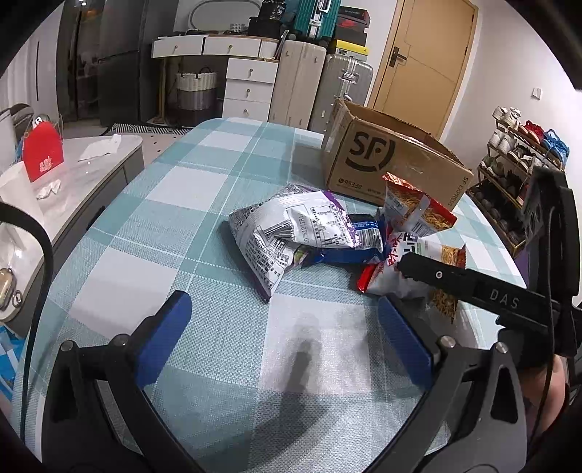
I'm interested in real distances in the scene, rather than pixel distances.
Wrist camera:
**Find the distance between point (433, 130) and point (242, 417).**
Best guess: 129.3 inches.

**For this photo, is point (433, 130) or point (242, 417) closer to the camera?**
Point (242, 417) is closest.

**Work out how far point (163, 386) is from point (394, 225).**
Best guess: 10.0 inches.

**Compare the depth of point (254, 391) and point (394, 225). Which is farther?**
That's point (394, 225).

